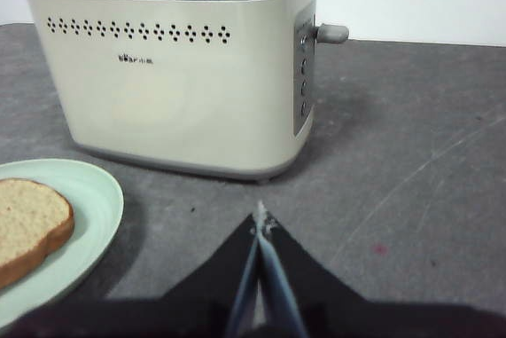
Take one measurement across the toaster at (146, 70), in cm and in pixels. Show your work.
Real size ≈ 24.6 cm
Opposite edges: (51, 74), (314, 65)
Apparent size = √((314 - 51)² + (74 - 65)²) = 263 px
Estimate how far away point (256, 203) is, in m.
0.35
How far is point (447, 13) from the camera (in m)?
0.68
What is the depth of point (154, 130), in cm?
36.2
